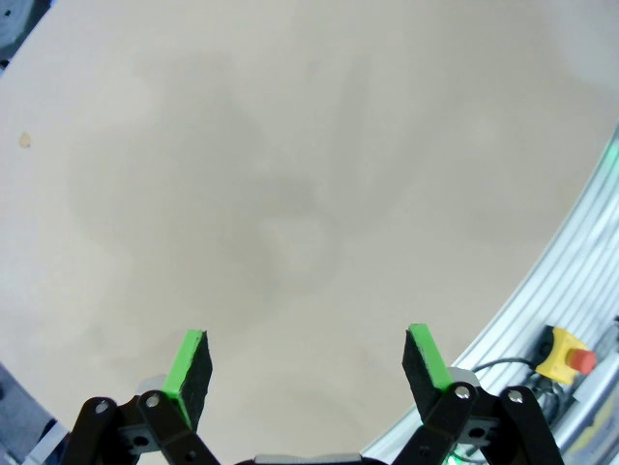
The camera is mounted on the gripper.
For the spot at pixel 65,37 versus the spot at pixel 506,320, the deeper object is the spot at pixel 506,320.
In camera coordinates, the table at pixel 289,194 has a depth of 11.8 in.
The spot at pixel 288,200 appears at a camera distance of 11.8 in.
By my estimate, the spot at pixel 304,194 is 11.8 in from the camera.
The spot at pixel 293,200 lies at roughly 11.8 in from the camera.
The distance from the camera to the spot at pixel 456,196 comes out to 12.1 in.
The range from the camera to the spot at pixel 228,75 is 11.1 in.
